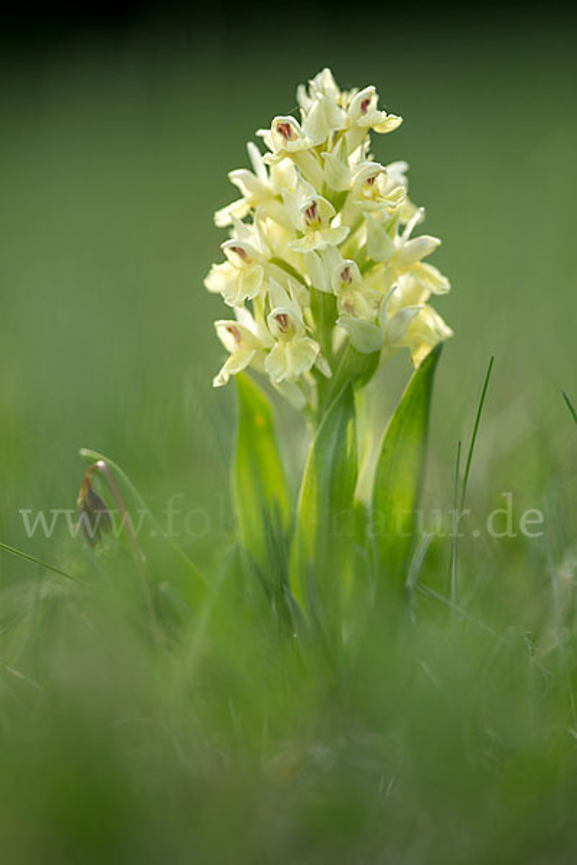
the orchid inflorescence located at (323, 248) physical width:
1.8 inches
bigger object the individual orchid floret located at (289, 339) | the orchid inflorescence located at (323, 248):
The orchid inflorescence
